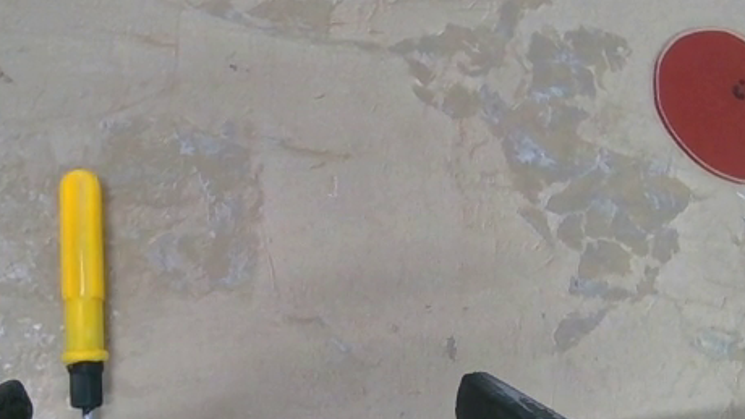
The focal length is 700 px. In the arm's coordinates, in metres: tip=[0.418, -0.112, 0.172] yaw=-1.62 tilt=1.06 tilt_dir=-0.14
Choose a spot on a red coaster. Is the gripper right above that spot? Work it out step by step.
Red coaster: at (719, 94)
Where the gripper would land: (202, 410)
Error right in the image ≈ 0.272 m
Error up in the image ≈ 0.171 m
Image right, in the arm's axes = (cos(yaw), sin(yaw)) = (cos(-1.62), sin(-1.62)) = (-0.049, -0.999)
Image up, in the arm's axes = (-sin(yaw), cos(yaw)) = (0.999, -0.049)
Move = error right × image right + error up × image up = 0.272 × (-0.049, -0.999) + 0.171 × (0.999, -0.049) = (0.158, -0.280) m
Goal = tip + move = (0.418, -0.112) + (0.158, -0.280) = (0.576, -0.392) m
Distance to move = √(0.158² + (-0.280)²) = 0.322 m
Lined up (within 0.02 m)? 0.322 ≥ 0.02, so no
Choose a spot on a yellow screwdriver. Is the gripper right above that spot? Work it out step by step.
Yellow screwdriver: at (80, 188)
Where the gripper would land: (202, 410)
Error right in the image ≈ -0.055 m
Error up in the image ≈ 0.089 m
Image right, in the arm's axes = (cos(yaw), sin(yaw)) = (cos(-1.62), sin(-1.62)) = (-0.049, -0.999)
Image up, in the arm's axes = (-sin(yaw), cos(yaw)) = (0.999, -0.049)
Move = error right × image right + error up × image up = -0.055 × (-0.049, -0.999) + 0.089 × (0.999, -0.049) = (0.092, 0.051) m
Goal = tip + move = (0.418, -0.112) + (0.092, 0.051) = (0.510, -0.061) m
Distance to move = √(0.092² + 0.051²) = 0.105 m
Lined up (within 0.02 m)? 0.105 ≥ 0.02, so no
